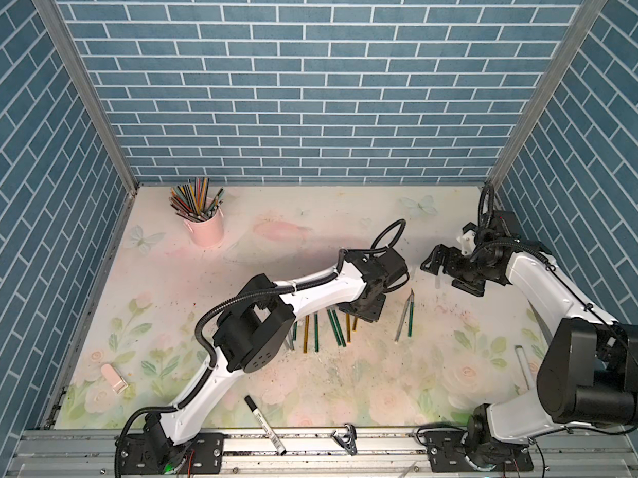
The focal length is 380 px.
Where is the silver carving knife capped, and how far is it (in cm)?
(399, 331), 91.9 cm
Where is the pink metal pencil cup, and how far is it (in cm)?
(209, 233), 102.4 cm
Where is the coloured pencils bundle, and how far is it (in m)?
(190, 199), 1.000 m
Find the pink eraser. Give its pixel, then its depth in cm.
(117, 382), 81.5 cm
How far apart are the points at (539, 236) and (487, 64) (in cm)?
48.8
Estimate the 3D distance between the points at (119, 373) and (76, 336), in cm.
20.1
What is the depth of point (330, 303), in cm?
64.9
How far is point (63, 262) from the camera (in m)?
0.908
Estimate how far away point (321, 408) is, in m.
0.812
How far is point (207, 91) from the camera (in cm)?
101.4
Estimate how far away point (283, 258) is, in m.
1.058
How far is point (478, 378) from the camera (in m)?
0.858
